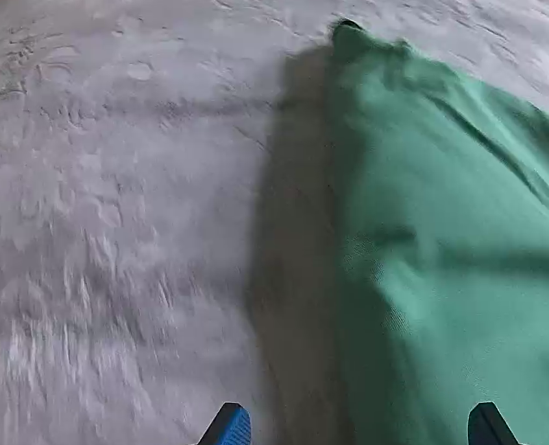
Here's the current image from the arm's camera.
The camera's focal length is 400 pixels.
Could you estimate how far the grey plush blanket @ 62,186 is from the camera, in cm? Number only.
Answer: 23.1
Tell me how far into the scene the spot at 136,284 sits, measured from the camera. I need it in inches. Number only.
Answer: 8.1
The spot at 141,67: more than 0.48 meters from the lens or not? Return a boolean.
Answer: false
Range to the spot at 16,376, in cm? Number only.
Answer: 18.4
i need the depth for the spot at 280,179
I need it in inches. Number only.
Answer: 8.7
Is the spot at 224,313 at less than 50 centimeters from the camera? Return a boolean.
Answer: true
